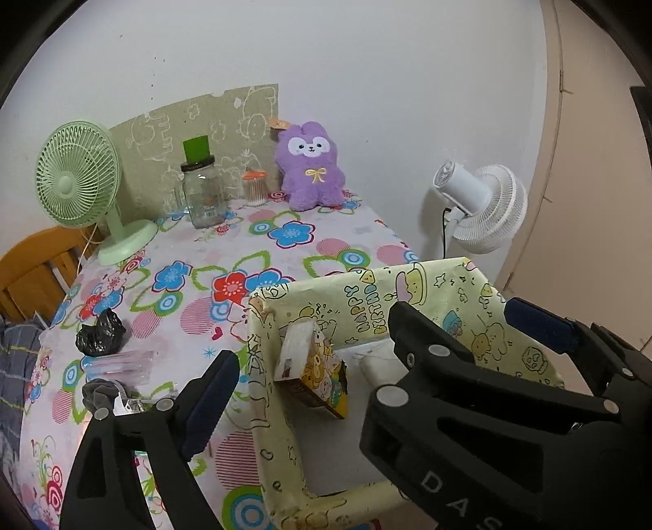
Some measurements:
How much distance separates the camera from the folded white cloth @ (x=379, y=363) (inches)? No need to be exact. 8 in
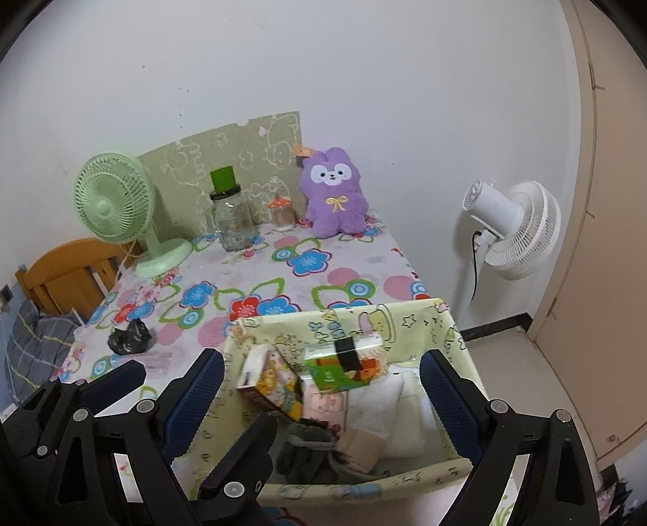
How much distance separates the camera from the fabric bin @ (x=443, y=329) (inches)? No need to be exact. 8 in
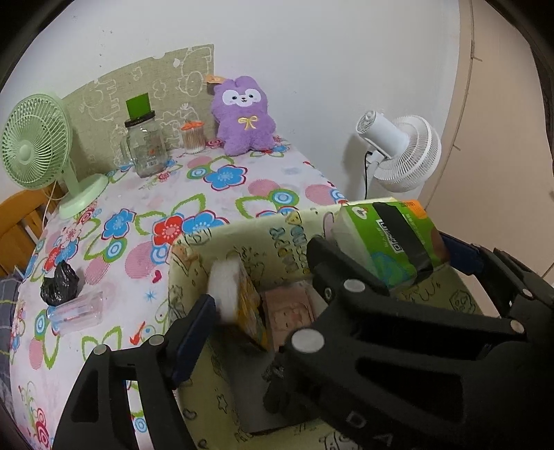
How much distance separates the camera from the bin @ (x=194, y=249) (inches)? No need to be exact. 6 in
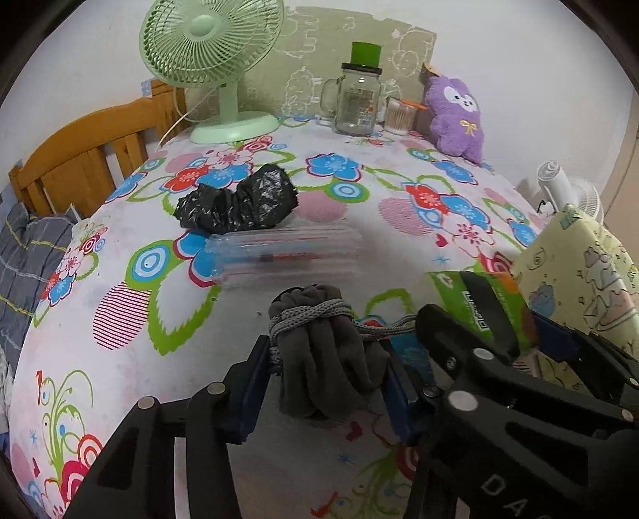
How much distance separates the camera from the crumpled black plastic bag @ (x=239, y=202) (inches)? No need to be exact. 7 in
